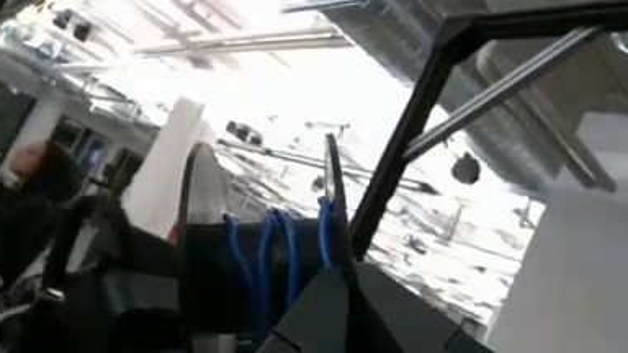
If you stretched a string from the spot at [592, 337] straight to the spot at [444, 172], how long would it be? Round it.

approximately 215 cm

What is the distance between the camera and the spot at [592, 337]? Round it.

approximately 316 cm

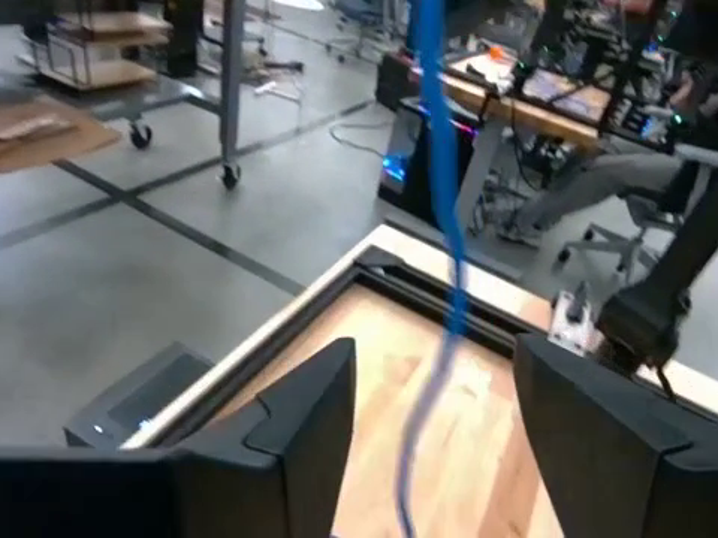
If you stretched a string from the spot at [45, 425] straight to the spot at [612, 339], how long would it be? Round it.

approximately 130 cm

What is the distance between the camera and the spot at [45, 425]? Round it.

approximately 122 cm

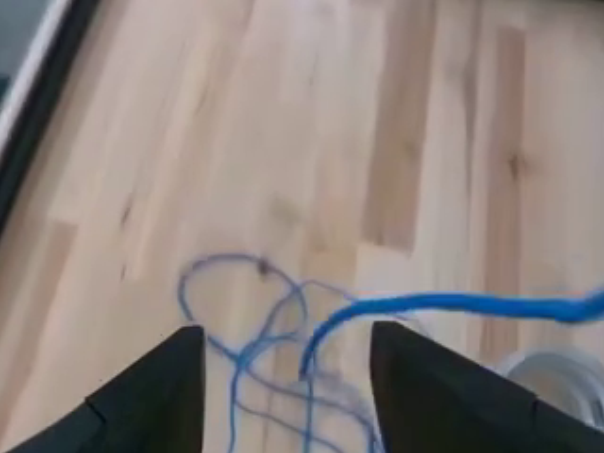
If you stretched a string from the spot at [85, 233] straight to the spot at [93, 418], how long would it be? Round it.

approximately 42 cm

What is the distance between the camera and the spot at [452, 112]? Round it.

approximately 57 cm

